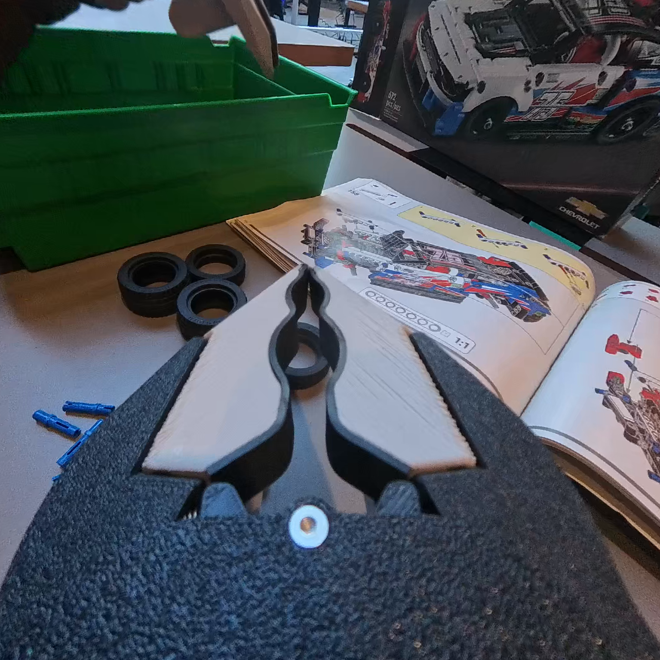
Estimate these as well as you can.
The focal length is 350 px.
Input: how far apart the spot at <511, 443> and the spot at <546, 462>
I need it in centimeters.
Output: 0.6 cm.
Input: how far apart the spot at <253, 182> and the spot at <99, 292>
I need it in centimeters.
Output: 15.0 cm.
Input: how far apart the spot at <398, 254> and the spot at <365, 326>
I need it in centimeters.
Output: 20.0 cm.
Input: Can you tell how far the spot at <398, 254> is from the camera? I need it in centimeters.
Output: 28.6 cm.
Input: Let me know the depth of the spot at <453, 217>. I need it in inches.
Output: 13.7 in.
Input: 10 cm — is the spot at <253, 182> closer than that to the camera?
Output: No.
